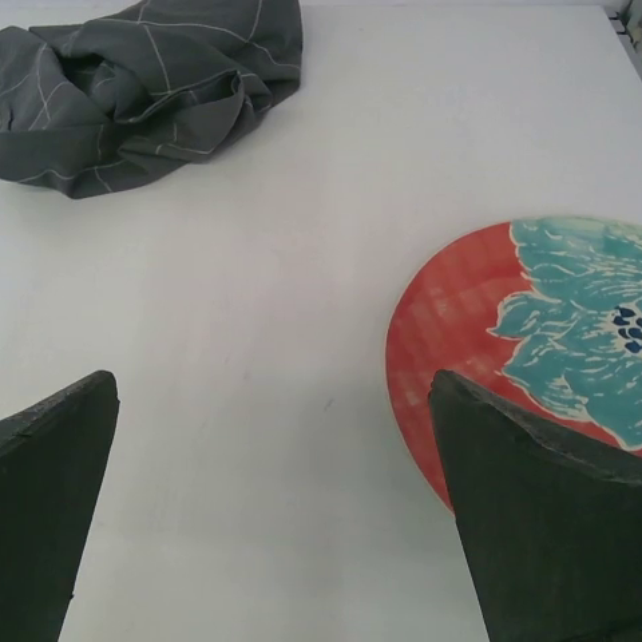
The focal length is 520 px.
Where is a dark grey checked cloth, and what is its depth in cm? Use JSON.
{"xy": [111, 100], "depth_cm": 35.9}
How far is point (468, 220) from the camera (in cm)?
33.8
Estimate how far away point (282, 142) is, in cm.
39.4
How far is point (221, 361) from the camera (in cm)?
28.5
